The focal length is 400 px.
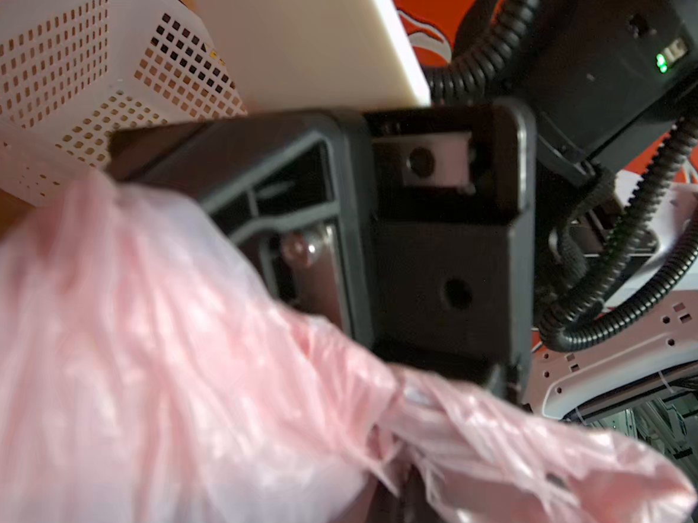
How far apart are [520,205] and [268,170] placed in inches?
1.76

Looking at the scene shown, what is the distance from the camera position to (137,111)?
19.00 inches

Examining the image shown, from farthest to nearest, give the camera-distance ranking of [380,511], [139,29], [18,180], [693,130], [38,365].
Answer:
[139,29], [18,180], [693,130], [380,511], [38,365]

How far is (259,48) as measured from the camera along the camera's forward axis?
9.0cm

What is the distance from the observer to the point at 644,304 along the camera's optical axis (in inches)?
6.18

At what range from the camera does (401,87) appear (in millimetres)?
81

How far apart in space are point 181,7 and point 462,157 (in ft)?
1.616

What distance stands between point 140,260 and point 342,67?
0.187 ft

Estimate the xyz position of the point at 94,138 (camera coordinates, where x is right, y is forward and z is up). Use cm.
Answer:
(-24.7, 43.2, 11.4)

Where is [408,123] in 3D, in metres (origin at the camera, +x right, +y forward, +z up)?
(0.012, 0.077, 0.025)

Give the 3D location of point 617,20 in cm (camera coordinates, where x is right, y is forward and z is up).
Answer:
(7.7, 10.4, 6.5)

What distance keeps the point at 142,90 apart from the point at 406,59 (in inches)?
19.82

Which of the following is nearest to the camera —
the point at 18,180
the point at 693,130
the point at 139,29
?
the point at 693,130

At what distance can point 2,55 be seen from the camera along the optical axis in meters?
0.320

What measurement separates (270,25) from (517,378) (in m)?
0.086

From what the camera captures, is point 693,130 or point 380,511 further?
point 693,130

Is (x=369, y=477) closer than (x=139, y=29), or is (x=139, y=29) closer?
(x=369, y=477)

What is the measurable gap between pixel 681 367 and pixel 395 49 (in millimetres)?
400

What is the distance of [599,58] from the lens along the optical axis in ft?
0.360

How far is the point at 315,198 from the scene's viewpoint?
0.233 ft

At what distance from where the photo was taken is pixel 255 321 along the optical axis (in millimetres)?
54

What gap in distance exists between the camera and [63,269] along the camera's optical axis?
0.156 ft
